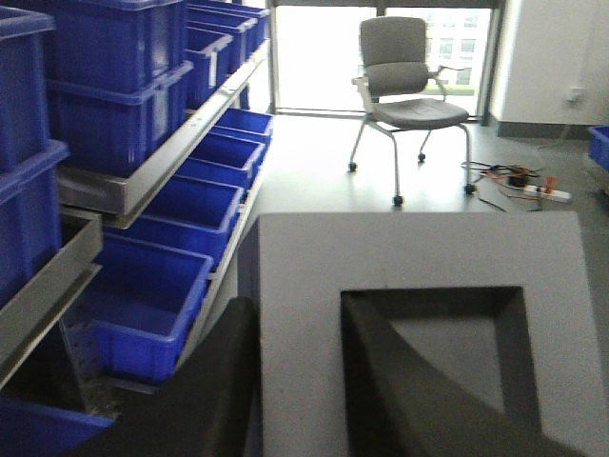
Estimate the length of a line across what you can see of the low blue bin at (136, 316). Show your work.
Physical size ≈ 37.6 cm
Edge pixels: (122, 376), (154, 244)
Apparent size = √((154 − 122)² + (376 − 244)²) = 136 px
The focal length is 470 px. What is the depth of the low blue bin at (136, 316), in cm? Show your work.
Distance from the camera = focal length × physical size ÷ apparent size = 470 × 37.6 ÷ 136 = 129.9 cm
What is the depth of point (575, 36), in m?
3.06
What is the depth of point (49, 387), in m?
1.05
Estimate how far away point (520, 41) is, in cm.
316.0
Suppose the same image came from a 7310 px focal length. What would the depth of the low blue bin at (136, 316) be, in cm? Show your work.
Distance from the camera = focal length × physical size ÷ apparent size = 7310 × 37.6 ÷ 136 = 2021.0 cm
